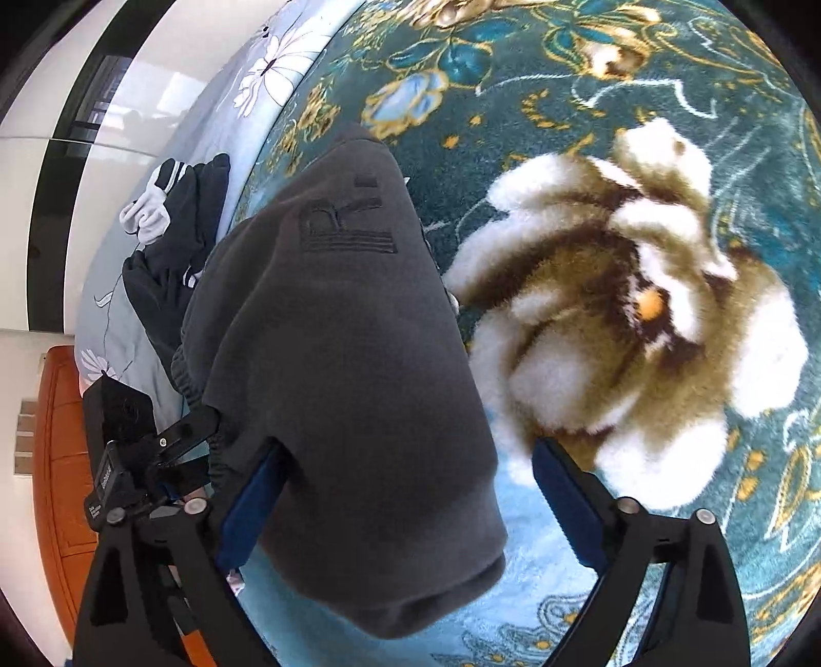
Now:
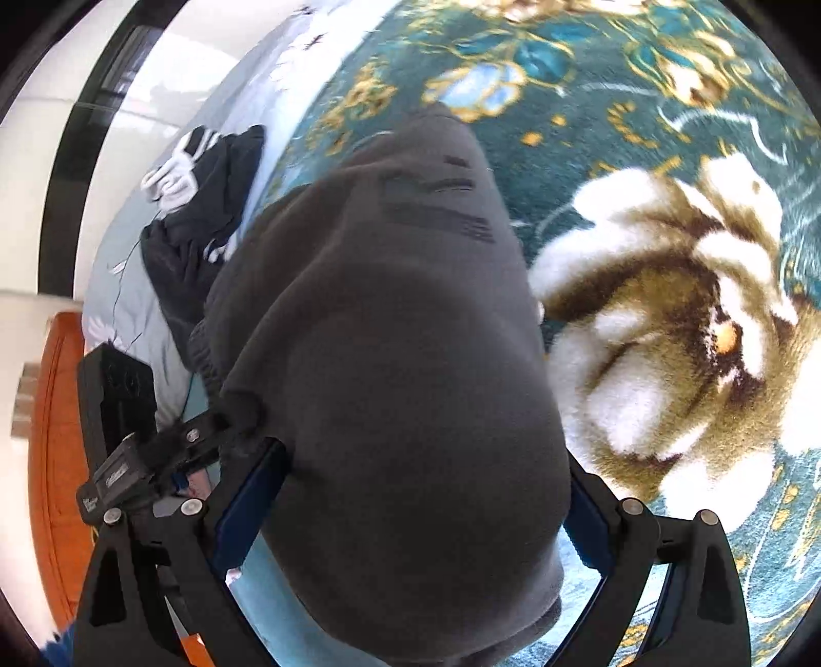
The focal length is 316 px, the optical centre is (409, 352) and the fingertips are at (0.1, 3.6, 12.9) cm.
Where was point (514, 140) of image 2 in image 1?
[435, 145]
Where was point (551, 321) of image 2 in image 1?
[472, 310]
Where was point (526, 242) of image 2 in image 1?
[445, 241]
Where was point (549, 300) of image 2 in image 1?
[468, 291]
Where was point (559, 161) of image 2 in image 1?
[474, 159]
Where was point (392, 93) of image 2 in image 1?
[336, 112]
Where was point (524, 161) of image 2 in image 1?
[443, 164]
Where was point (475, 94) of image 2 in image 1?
[405, 106]
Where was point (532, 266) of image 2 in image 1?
[453, 262]
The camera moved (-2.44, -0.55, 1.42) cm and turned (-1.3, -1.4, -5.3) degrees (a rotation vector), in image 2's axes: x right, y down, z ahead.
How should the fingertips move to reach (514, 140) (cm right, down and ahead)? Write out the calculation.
Match in image 1: (435, 145)
Lens distortion: too large to triangulate
Estimated depth ≈ 12.5 cm
Right of the camera ≈ 5.2 cm
Down from the camera ≈ -10.6 cm
Offset = (right, down, depth) - fingertips = (5.2, -10.6, 12.5) - (0.1, 3.6, 12.9) = (5.1, -14.2, -0.4) cm
Is that point where the fingertips would close? no
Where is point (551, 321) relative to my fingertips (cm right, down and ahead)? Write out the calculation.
Match in image 1: (472, 310)
Lens distortion: too large to triangulate
Estimated depth ≈ 11.2 cm
Right of the camera ≈ 5.5 cm
Down from the camera ≈ -1.2 cm
Offset = (right, down, depth) - fingertips = (5.5, -1.2, 11.2) - (0.1, 3.6, 12.9) = (5.4, -4.8, -1.7) cm
Is that point where the fingertips would close? no
